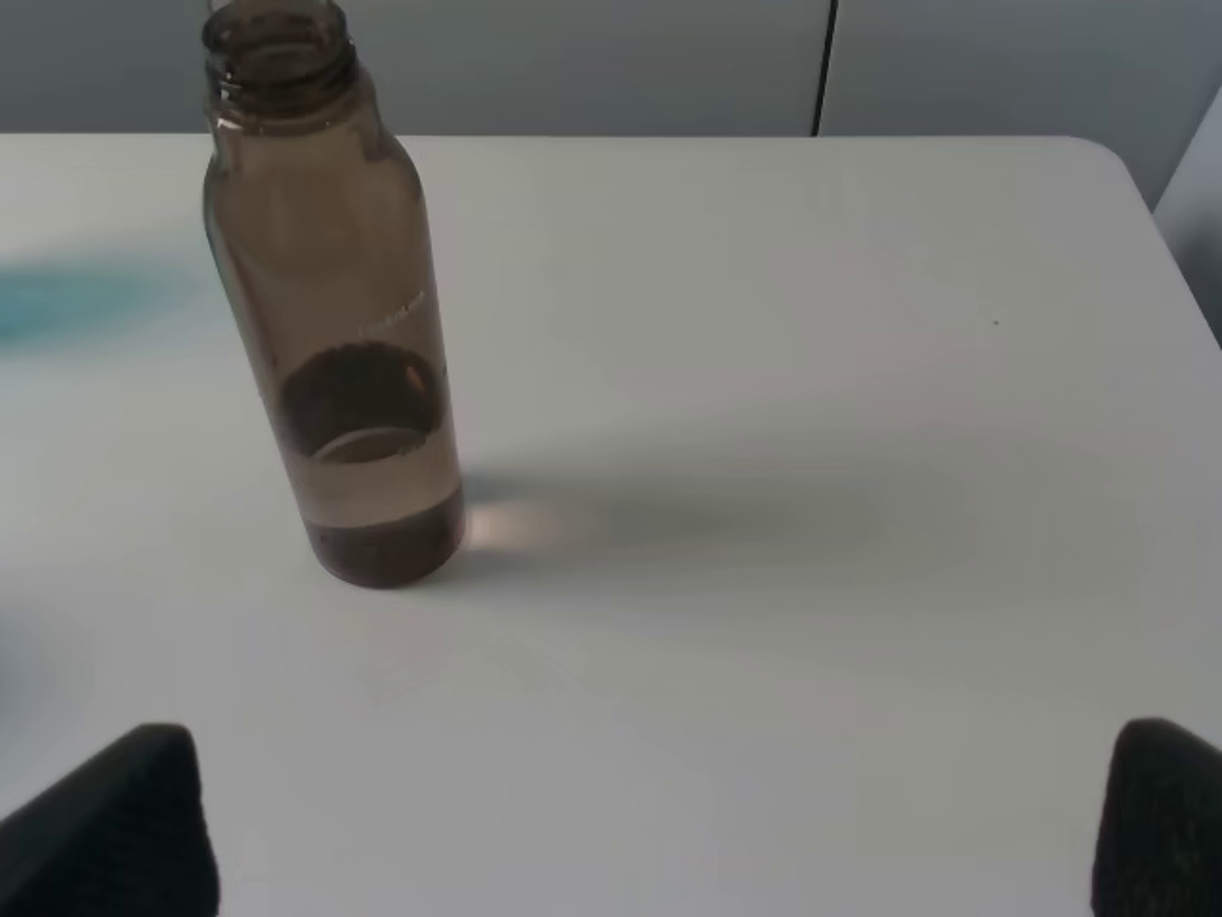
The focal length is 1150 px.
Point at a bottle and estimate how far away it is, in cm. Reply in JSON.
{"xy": [316, 220], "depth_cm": 33.4}
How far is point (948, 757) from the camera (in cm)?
40.8
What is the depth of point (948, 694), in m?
0.424
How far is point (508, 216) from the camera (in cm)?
61.2
